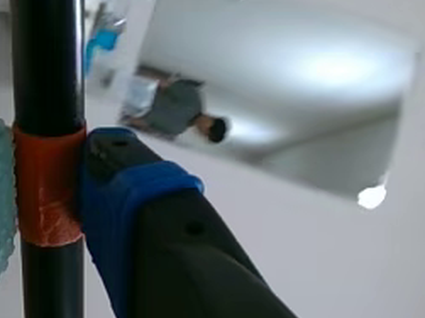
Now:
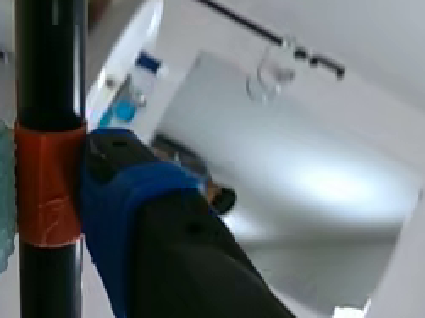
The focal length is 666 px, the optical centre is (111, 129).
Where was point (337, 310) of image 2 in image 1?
[361, 193]
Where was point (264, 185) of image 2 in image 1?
[264, 85]
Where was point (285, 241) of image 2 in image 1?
[296, 137]
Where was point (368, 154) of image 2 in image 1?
[357, 30]
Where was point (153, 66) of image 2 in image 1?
out of view
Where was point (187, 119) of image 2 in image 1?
[170, 36]
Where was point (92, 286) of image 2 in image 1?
hidden
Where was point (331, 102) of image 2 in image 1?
out of view
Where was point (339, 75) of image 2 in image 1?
out of view
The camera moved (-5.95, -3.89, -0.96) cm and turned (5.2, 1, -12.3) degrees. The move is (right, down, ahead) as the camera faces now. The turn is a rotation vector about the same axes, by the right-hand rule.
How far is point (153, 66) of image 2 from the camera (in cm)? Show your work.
Same point in image 1: out of view, so can't triangulate
Depth by eye ≈ 224.1 cm
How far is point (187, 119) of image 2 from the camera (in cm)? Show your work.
Same point in image 1: (170, 36)
Lens distortion: small
With the camera's turn undone = (170, 36) rotated by (-5.2, -1, 12.3) degrees = (170, 110)
Disparity in x = 170 - 187 = -17 px
Pixels from centre = 170 - 111 = 59 px
Depth = (focal length * move right - pixels from centre * move ahead) / disparity = (666 * (-5.95) - 59 * (-0.96)) / (-17) = (-3962.7 - (-56.64)) / (-17) = -3906.06 / (-17) = 229.8 cm
